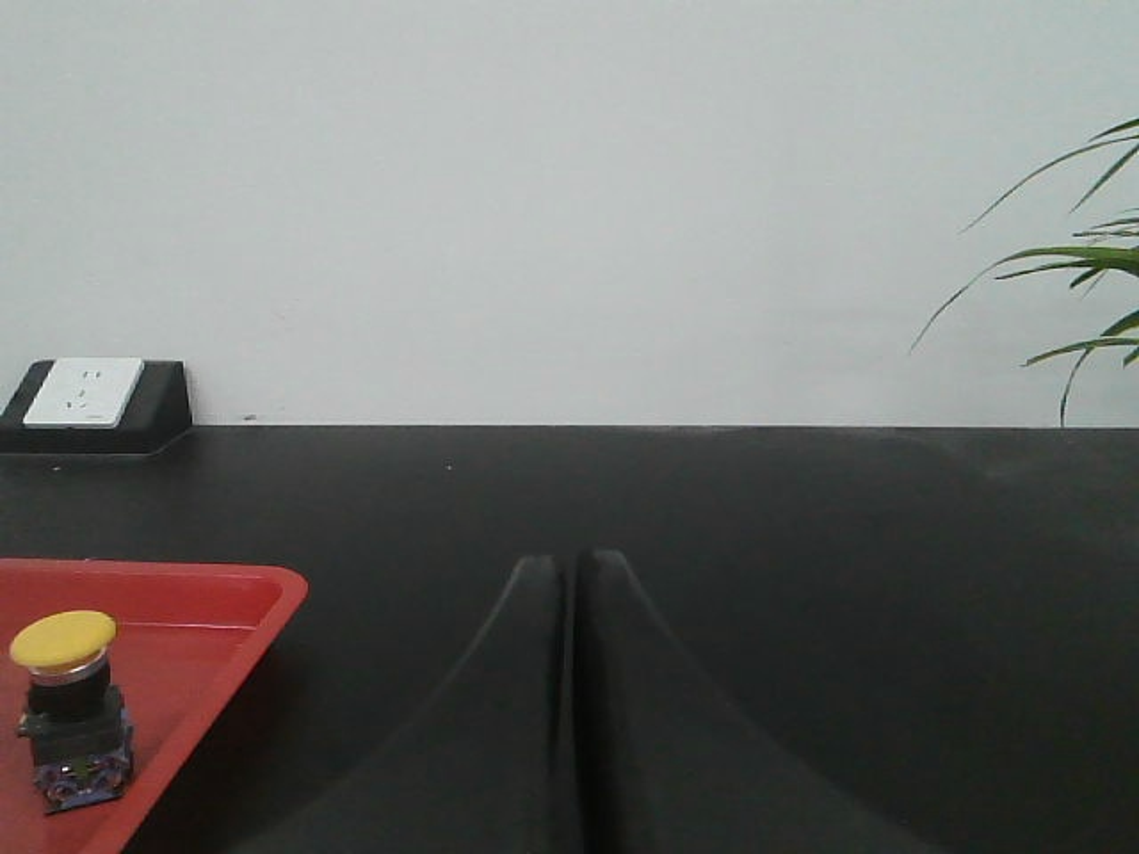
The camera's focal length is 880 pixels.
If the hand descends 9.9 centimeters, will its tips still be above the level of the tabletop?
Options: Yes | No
Yes

